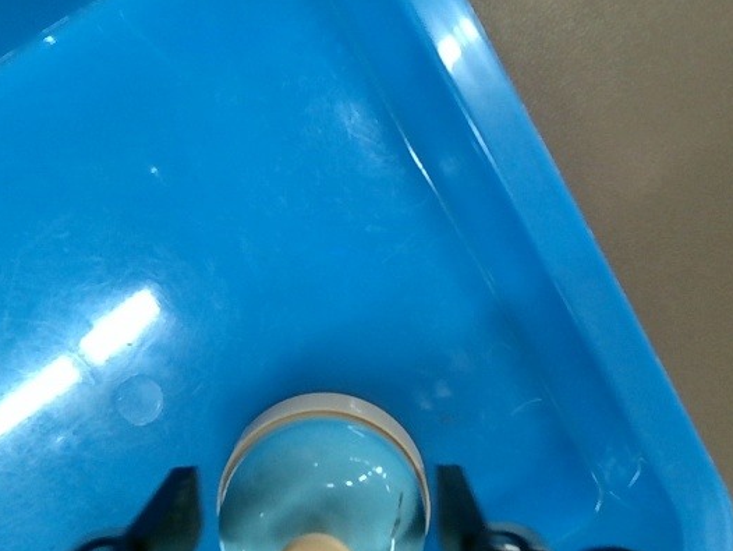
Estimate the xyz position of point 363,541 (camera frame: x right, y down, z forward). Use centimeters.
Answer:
(-0.1, 6.7, 13.4)

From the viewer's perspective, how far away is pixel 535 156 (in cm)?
13.6

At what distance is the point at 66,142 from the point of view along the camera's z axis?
16.1 cm

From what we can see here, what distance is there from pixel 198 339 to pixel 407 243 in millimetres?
72

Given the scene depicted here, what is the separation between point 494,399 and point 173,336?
4.03 inches

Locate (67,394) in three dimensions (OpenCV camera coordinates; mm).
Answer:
(-95, 38, 168)

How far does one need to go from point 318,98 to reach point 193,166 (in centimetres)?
4.3

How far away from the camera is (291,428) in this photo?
0.148 meters

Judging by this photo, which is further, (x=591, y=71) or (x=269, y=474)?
(x=591, y=71)

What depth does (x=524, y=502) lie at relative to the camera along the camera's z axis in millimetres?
173

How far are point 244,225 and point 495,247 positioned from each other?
2.94 inches

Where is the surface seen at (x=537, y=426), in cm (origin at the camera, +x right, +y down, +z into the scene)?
(5.4, 4.8, 17.0)

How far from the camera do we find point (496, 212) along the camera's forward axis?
0.144 m

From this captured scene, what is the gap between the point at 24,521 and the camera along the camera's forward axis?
171 mm

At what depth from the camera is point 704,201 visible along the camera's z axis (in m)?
0.170

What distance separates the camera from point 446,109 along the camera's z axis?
139mm

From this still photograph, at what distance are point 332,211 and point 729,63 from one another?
0.421 feet

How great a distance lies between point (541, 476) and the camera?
17.2cm
